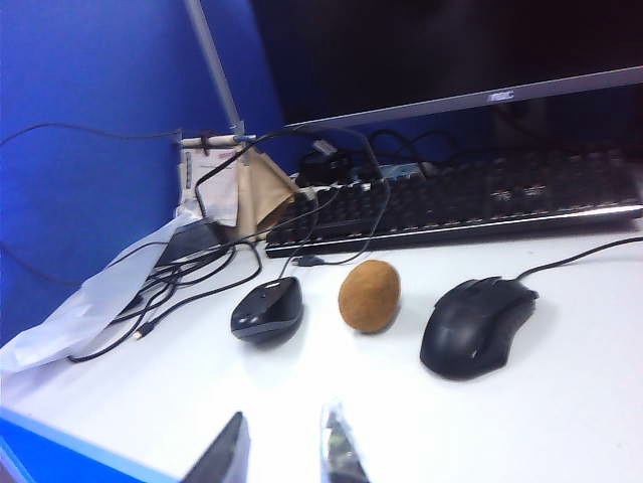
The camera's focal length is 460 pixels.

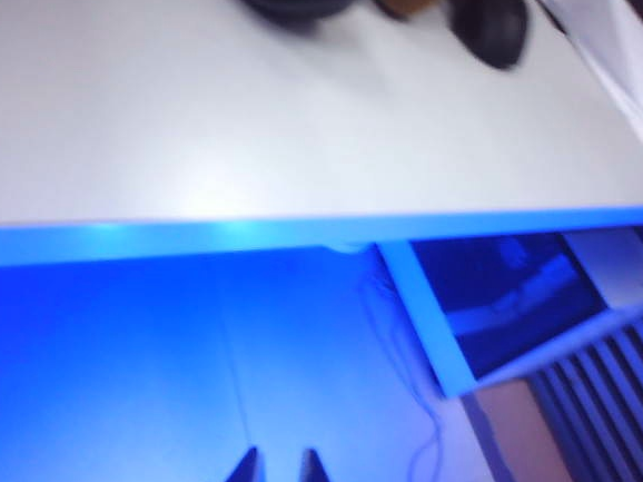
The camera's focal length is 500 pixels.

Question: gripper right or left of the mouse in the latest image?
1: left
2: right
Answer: 1

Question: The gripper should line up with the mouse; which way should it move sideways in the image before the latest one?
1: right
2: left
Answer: 1

